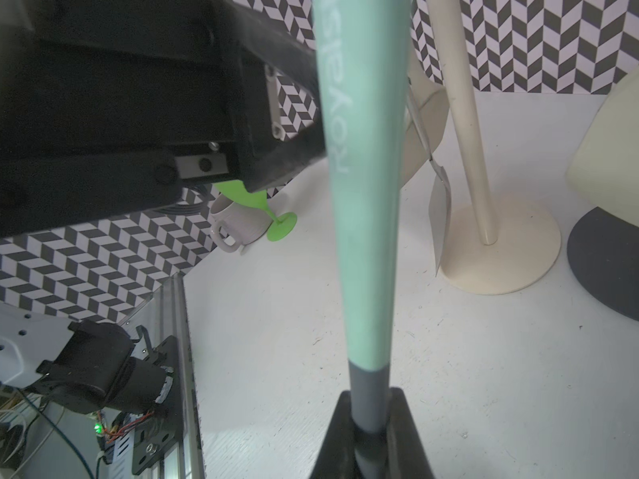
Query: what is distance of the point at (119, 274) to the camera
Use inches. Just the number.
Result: 26.2
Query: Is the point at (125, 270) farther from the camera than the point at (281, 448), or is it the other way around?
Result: point at (125, 270)
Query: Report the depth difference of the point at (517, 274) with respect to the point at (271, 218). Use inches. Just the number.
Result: -12.6
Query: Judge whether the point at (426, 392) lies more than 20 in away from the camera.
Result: No
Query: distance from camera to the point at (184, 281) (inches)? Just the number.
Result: 24.9
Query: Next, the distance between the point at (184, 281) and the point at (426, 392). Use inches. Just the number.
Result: 22.2
